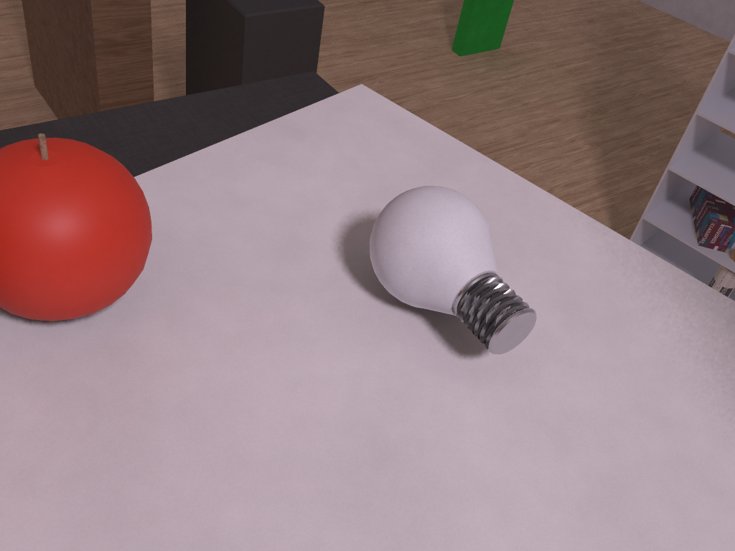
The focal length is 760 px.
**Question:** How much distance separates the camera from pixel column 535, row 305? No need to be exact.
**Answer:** 372 millimetres.

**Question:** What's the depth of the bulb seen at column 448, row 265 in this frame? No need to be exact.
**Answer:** 319 millimetres.

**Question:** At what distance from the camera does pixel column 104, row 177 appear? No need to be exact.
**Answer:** 290 millimetres.

